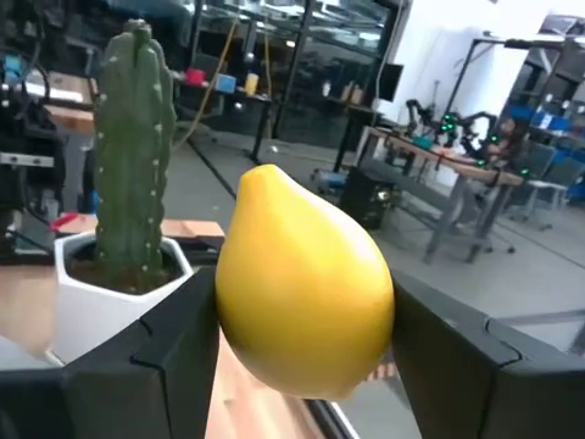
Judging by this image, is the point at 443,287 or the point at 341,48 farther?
the point at 341,48

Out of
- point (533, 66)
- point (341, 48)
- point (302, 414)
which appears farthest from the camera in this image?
point (341, 48)

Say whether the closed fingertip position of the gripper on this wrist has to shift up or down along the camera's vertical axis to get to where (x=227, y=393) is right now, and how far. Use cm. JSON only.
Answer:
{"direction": "down", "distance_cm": 18.3}

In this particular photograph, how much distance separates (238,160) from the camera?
4.569m

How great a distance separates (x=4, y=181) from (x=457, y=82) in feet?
16.301

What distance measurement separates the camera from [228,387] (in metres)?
0.465

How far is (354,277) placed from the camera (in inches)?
3.39

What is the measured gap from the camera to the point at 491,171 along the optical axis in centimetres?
307.1

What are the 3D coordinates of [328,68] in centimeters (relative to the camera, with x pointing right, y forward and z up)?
(44.2, 495.9, 187.9)

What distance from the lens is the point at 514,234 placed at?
4.650m

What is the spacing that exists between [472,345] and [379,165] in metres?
3.896

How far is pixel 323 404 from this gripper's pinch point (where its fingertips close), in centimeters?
40.7

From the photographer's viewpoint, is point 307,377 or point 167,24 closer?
point 307,377

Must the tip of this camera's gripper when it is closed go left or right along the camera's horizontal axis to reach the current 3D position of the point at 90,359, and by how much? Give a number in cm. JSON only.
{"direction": "left", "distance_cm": 3.7}

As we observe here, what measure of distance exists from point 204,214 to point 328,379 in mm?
2945

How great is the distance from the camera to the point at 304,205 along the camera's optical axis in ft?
0.307

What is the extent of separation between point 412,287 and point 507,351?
0.029 m

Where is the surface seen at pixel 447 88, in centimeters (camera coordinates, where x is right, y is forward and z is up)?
(179.4, 466.2, 152.0)

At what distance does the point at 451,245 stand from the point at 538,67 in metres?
2.274

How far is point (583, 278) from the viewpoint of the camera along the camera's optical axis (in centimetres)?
393.7

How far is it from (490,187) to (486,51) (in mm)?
1882

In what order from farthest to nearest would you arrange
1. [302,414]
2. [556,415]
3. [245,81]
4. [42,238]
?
[245,81] > [42,238] > [302,414] > [556,415]

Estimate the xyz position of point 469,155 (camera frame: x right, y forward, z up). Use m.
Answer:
(1.471, 3.362, 0.534)

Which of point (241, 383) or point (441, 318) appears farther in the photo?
point (241, 383)

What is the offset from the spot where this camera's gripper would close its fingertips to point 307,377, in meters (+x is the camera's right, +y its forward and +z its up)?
(-0.002, -0.023, -0.016)

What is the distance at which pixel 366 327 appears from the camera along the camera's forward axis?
0.283 feet

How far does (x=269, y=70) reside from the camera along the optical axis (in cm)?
469.0
